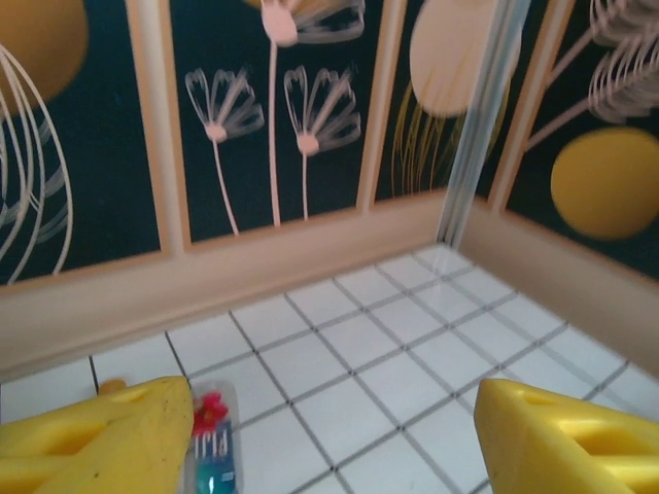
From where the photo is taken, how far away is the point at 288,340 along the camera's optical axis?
2.007ft

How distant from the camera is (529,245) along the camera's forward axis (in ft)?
2.617

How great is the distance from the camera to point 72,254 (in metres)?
0.515

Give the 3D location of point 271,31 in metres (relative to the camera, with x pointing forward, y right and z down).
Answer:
(0.519, -0.072, -0.280)

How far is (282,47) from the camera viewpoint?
0.538 metres

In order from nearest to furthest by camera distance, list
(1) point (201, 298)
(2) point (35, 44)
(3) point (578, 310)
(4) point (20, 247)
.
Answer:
(2) point (35, 44)
(4) point (20, 247)
(1) point (201, 298)
(3) point (578, 310)

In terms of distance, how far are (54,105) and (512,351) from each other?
2.260ft

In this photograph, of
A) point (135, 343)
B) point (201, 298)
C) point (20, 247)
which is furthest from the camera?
point (201, 298)

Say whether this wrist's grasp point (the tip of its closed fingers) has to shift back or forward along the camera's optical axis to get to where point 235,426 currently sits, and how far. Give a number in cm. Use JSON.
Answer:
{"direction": "forward", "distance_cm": 38.7}

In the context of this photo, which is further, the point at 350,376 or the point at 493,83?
the point at 493,83

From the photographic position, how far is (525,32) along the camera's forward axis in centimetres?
71.1

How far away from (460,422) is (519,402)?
49.6 centimetres

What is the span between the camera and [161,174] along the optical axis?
1.739 ft

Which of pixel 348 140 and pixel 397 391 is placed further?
pixel 348 140

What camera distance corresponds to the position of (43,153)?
446 mm

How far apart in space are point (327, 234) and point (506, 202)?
37.3 cm

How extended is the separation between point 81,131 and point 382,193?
502 millimetres

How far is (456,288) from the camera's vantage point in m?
0.765

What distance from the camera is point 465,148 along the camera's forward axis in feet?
2.754

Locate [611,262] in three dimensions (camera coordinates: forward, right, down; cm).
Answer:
(68.2, 48.0, 2.3)

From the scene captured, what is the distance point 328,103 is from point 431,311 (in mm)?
383

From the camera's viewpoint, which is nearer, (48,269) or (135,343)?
(48,269)

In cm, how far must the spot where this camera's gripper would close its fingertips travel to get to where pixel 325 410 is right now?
45.0

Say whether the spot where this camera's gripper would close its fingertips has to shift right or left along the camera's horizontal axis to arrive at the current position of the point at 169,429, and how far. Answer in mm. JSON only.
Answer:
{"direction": "left", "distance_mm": 34}

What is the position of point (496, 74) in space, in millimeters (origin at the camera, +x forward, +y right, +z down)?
(759, 318, -328)

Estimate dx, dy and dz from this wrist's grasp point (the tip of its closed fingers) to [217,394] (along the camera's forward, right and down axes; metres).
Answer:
(0.352, -0.122, 0.126)

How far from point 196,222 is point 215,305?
151 mm
